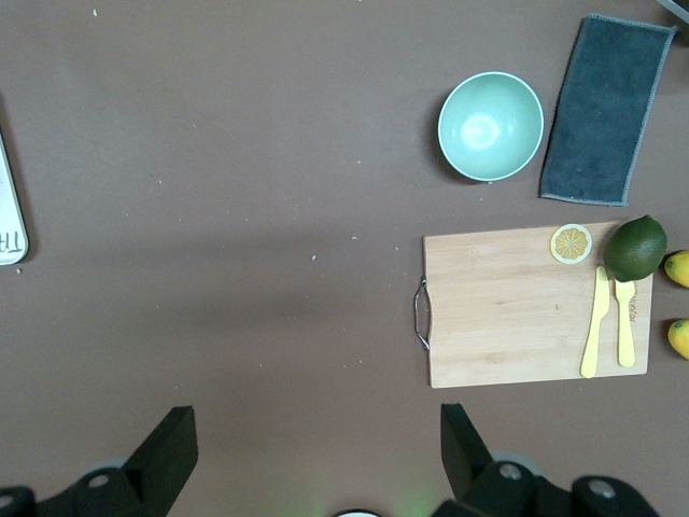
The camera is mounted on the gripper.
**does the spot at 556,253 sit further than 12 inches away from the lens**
yes

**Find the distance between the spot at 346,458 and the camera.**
Roughly 685 millimeters from the viewpoint.

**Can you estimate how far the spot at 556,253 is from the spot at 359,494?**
Somewhere around 503 millimeters.

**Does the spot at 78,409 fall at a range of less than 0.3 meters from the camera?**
no

